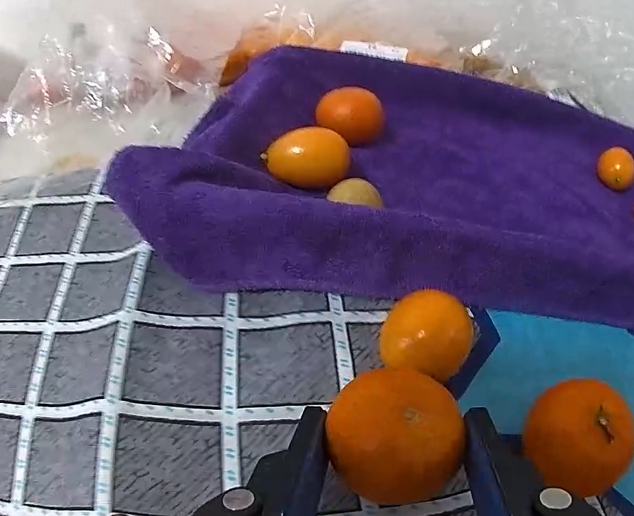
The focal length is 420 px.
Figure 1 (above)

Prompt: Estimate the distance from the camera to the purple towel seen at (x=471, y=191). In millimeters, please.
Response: Around 232 millimetres.

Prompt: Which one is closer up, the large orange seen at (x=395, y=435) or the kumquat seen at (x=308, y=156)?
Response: The large orange.

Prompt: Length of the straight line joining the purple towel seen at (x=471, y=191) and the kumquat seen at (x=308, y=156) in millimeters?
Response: Around 97 millimetres.

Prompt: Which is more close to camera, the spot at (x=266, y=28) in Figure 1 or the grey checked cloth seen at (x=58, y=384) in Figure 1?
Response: The grey checked cloth seen at (x=58, y=384) in Figure 1.

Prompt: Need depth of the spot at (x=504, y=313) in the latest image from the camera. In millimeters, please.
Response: Around 171 millimetres.

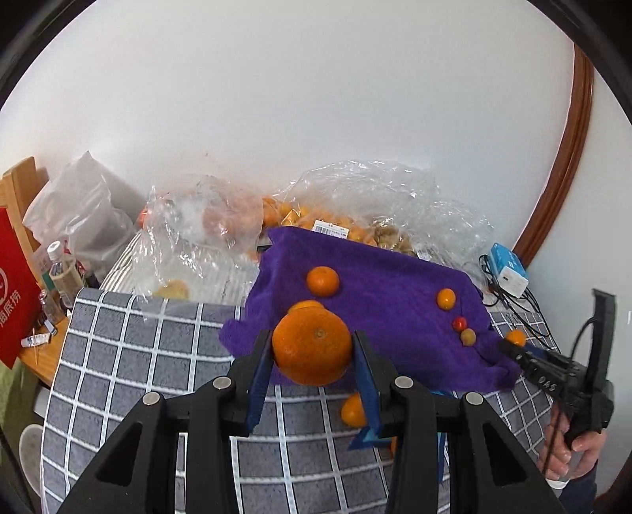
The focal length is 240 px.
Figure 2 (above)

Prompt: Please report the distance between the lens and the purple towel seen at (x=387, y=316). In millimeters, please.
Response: Around 309 millimetres.

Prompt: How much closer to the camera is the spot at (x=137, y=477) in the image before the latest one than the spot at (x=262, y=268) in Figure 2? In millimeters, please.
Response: 170 millimetres.

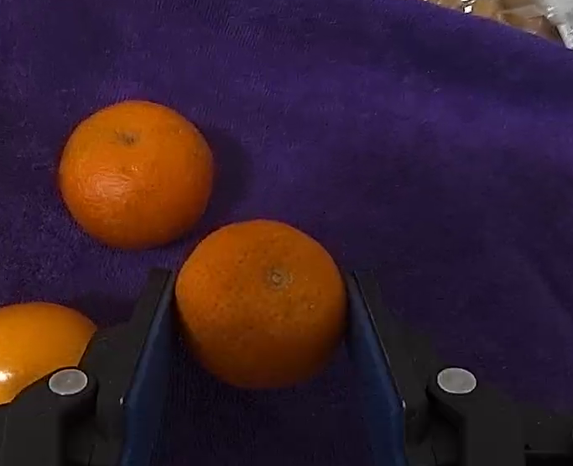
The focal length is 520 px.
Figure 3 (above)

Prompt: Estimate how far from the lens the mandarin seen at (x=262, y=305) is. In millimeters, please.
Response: Around 102 millimetres.

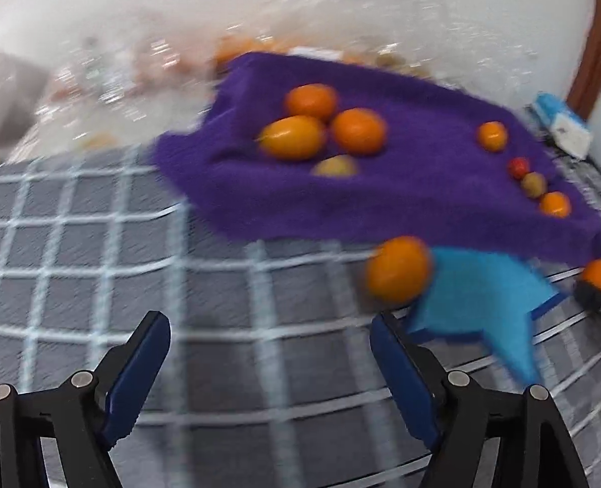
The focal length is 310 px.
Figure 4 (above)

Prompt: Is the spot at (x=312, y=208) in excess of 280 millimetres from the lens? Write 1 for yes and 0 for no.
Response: 0

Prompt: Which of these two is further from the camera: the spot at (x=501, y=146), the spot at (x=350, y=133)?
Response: The spot at (x=501, y=146).

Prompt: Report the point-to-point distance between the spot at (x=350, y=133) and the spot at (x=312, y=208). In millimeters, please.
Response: Around 88 millimetres.

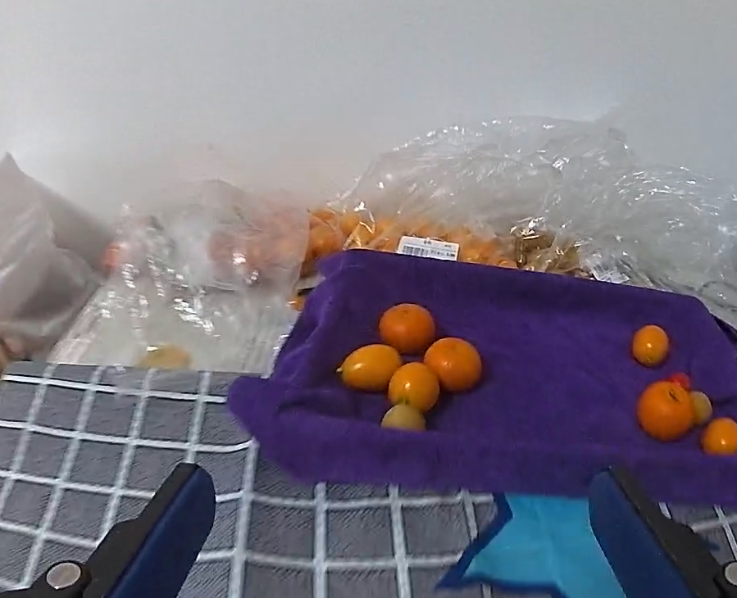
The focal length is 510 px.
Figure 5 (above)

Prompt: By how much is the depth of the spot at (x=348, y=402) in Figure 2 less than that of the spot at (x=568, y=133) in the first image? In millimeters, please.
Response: 103 millimetres.

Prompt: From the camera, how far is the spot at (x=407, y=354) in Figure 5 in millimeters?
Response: Around 371 millimetres.

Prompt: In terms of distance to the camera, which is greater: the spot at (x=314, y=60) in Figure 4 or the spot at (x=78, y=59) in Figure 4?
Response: The spot at (x=314, y=60) in Figure 4.

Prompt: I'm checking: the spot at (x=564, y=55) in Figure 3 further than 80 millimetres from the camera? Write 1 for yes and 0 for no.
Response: 1

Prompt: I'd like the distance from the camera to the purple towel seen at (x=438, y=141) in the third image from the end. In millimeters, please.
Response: Around 187 millimetres.

